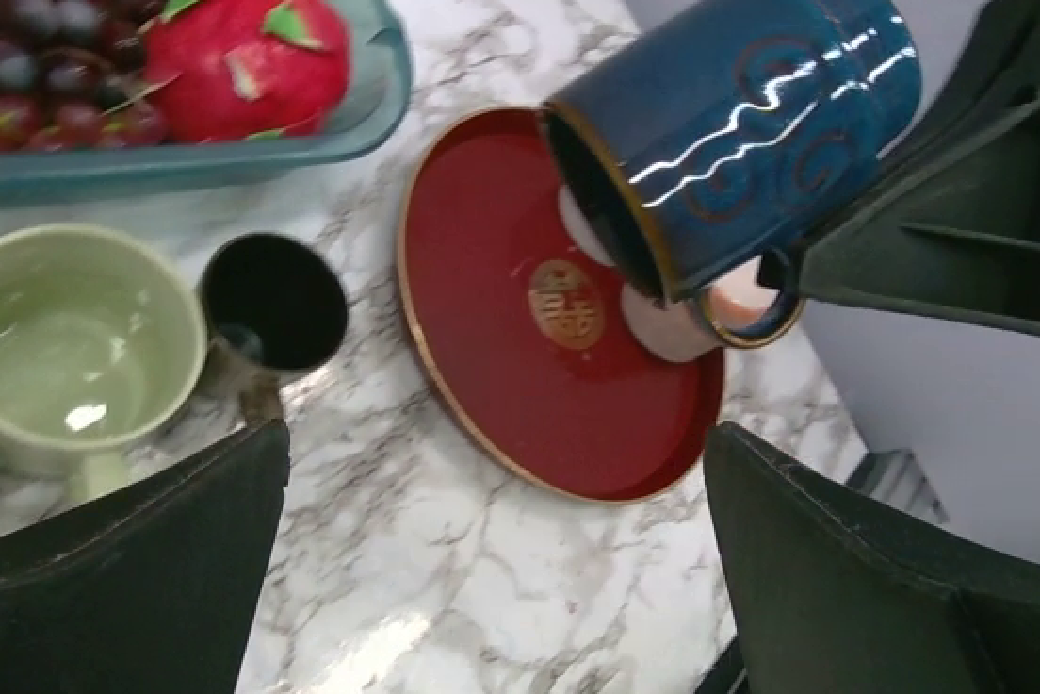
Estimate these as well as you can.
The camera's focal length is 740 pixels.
- In a coordinate system for this image where y increases upward, would the small blue glazed ceramic mug @ column 743, row 117 get a higher y value than the dark mug @ column 276, row 306?
- Yes
- If the photo were rotated 180 degrees, would the dark mug @ column 276, row 306 be to the left or right of the small blue glazed ceramic mug @ column 743, row 117?
- Right
- For a person facing the camera, which one is on their right, the small blue glazed ceramic mug @ column 743, row 117 or the dark mug @ column 276, row 306?
- The dark mug
- Which wording, closer to or farther from, turns 'the dark mug @ column 276, row 306 is ___ the lens than the small blue glazed ceramic mug @ column 743, row 117' into a correct statement?
- Farther from
